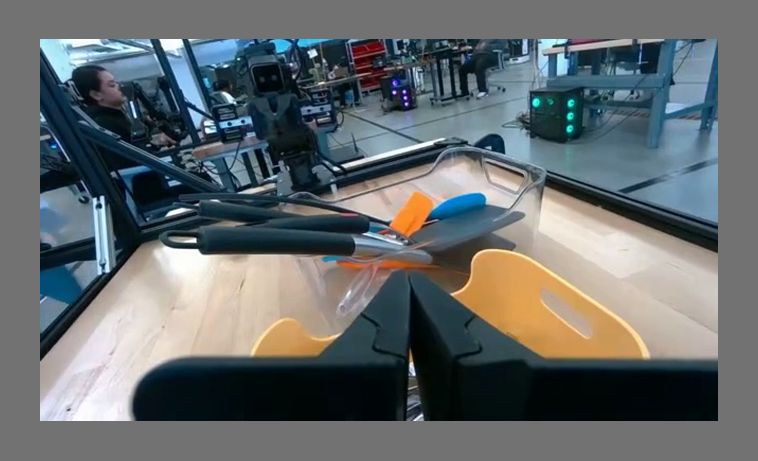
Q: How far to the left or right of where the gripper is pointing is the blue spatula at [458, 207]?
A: right: 0.085 m
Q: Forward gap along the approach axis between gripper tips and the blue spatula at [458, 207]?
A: 0.300 m
